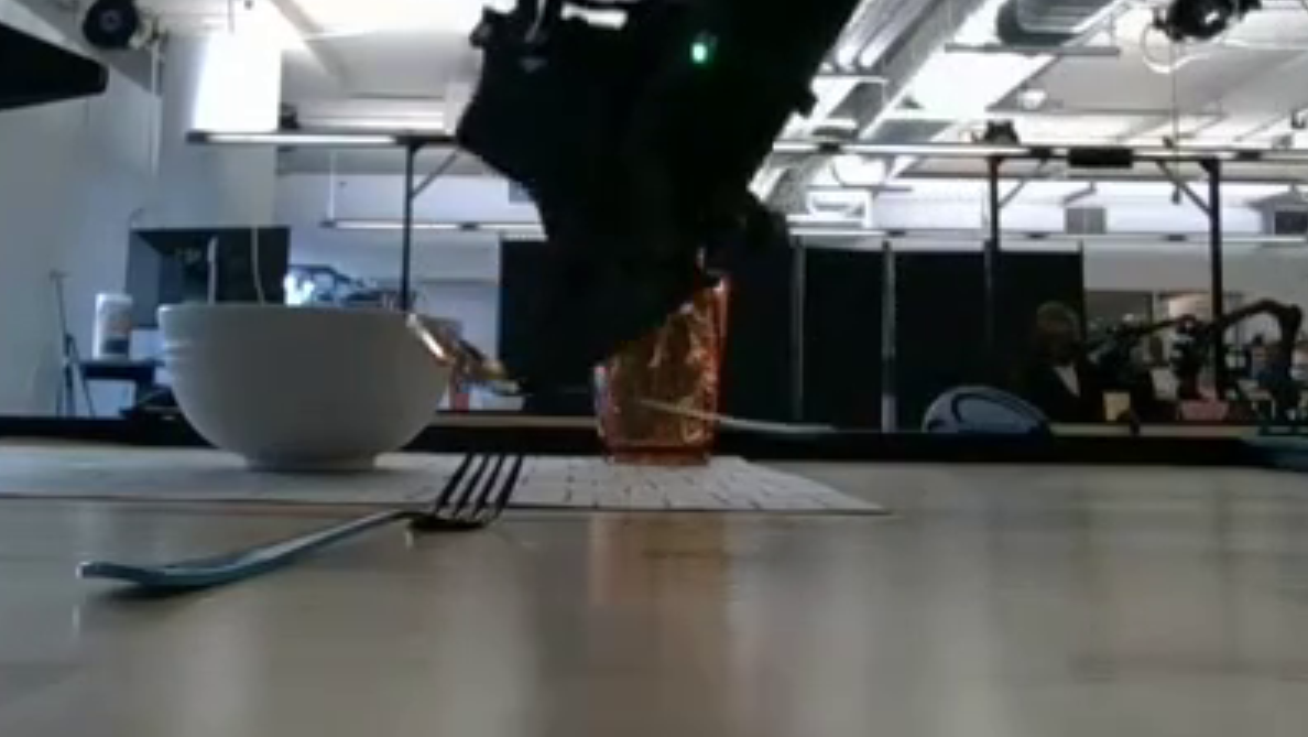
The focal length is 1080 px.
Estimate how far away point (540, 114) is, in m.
0.307
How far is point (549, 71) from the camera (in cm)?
37.9
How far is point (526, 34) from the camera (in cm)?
37.0
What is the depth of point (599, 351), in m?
0.400
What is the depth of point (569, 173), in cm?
30.2
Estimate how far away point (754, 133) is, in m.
0.366
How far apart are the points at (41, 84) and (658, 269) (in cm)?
24.7
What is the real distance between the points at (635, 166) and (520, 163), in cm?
3.4
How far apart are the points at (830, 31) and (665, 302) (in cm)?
11.0
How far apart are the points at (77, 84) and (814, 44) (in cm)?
27.6
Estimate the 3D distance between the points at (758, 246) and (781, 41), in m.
0.099
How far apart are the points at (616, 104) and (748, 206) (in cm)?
6.3
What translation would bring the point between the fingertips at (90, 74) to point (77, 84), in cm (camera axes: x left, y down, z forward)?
0.2, 0.5, -0.7
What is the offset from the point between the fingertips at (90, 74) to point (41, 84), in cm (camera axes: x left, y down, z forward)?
1.3, 0.6, -1.2
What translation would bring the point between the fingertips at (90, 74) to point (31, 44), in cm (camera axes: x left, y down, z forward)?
1.5, -0.8, -1.5
